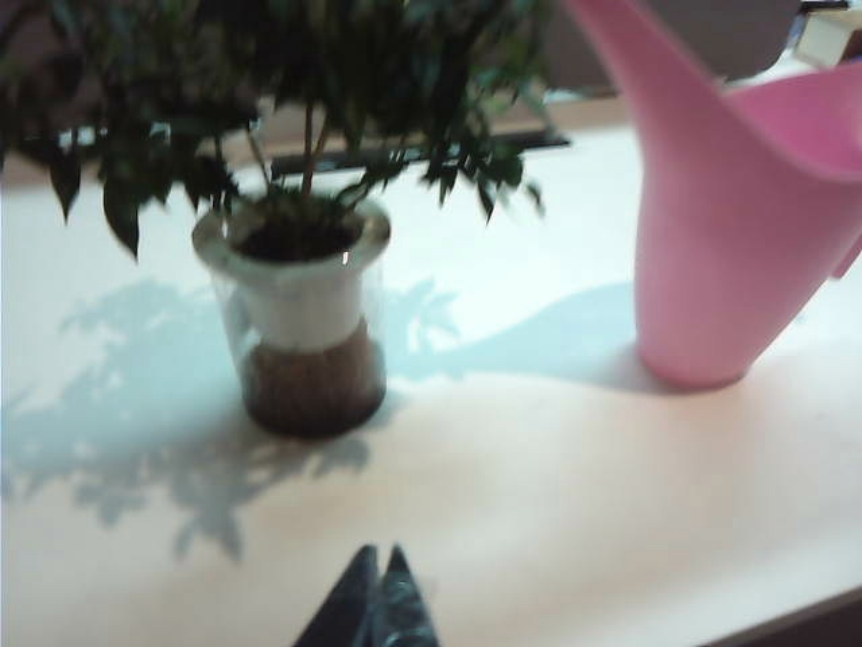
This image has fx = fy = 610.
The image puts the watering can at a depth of 13.4 inches.
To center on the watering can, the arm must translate right.
